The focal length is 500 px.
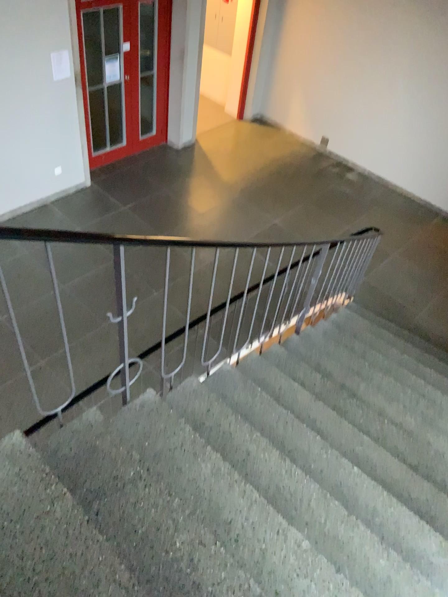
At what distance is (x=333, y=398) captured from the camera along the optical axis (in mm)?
3090

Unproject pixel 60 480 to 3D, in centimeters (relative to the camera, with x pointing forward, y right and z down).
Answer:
(168, -55, 64)

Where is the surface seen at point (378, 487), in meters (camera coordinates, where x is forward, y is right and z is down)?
(2.44, 0.76, 0.96)

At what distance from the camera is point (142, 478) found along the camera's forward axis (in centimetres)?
185

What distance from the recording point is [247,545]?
1.81 metres

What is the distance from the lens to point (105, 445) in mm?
1896

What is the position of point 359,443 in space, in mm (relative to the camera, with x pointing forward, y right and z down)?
(2742, 754, 835)

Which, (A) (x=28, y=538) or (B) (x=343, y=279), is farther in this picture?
(B) (x=343, y=279)

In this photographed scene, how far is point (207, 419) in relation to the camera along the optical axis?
7.71 feet

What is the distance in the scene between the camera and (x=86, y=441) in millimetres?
1879

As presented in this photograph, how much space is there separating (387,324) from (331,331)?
1.12 metres

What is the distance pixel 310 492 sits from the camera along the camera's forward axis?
2.20 m

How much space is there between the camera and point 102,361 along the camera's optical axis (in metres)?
4.49

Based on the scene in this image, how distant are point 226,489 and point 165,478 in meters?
0.26

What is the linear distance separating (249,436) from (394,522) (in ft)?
2.46

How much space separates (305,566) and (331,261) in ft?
7.91

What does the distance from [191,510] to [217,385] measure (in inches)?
35.7

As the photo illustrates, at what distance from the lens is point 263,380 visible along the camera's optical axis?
2.93 m

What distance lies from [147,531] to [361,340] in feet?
9.60
